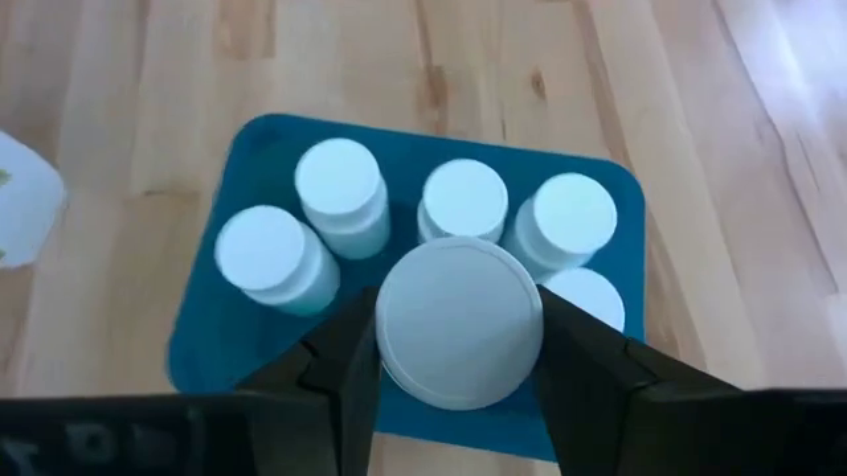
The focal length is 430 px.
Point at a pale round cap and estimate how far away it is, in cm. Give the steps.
Position in the image: (466, 193)
Endpoints: (424, 197), (507, 197)
Size in the image = 507 − 424 = 83 px
True size ≈ 3.5 cm
Depth = focal length × true size / size in the image = 430 × 3.5 / 83 = 18.1 cm
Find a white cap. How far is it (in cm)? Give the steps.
Position in the image: (459, 319)
Endpoints: (459, 237), (459, 409)
Size in the image = 409 − 237 = 172 px
True size ≈ 3.5 cm
Depth = focal length × true size / size in the image = 430 × 3.5 / 172 = 8.8 cm
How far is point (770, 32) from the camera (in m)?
0.297
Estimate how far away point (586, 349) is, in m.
0.073
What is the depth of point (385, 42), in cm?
29.0
